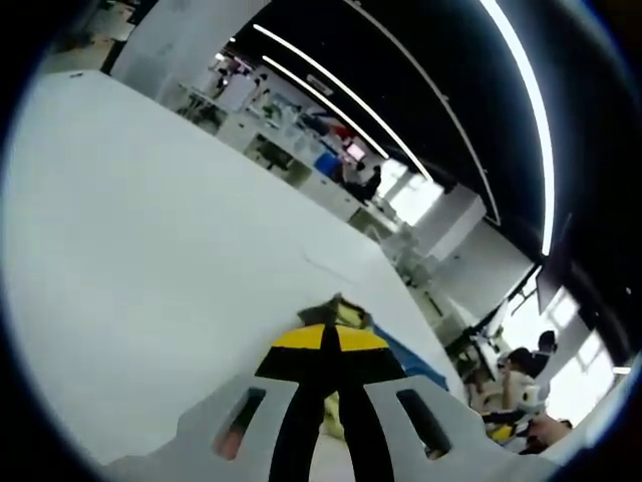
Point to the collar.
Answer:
(341,309)

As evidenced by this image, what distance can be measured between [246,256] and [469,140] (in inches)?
141.03

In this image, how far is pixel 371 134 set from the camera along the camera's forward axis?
19.566 feet

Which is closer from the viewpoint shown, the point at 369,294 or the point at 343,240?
the point at 369,294

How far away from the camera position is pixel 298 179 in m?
2.686

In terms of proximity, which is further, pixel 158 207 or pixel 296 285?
pixel 296 285

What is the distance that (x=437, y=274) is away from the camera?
15.554ft

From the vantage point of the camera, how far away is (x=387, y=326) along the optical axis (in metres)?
0.626

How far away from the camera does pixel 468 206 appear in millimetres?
3752

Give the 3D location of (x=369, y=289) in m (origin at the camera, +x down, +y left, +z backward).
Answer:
(0.198, -0.148, -0.760)

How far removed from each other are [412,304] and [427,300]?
13.324 feet

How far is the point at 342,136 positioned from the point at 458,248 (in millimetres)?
4411

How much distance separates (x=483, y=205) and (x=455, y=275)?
176.1 cm

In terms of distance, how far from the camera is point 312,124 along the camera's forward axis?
5.286 metres

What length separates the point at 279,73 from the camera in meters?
4.850

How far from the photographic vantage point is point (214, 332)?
9.81 inches

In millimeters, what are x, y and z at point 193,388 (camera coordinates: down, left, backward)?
(178, 160, -162)

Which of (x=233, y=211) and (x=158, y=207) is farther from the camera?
(x=233, y=211)
